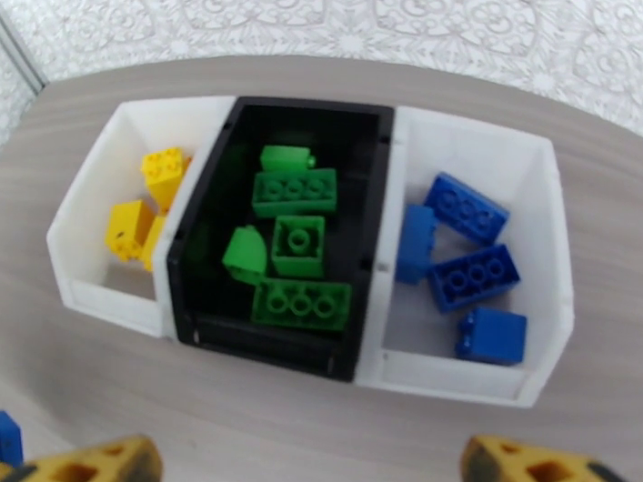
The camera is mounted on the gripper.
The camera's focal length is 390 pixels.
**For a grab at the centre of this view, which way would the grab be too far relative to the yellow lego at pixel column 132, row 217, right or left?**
right

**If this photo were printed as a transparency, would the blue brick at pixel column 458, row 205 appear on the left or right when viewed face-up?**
right

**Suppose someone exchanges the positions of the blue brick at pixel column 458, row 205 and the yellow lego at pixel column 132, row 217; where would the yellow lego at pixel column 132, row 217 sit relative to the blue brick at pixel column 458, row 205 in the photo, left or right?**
right

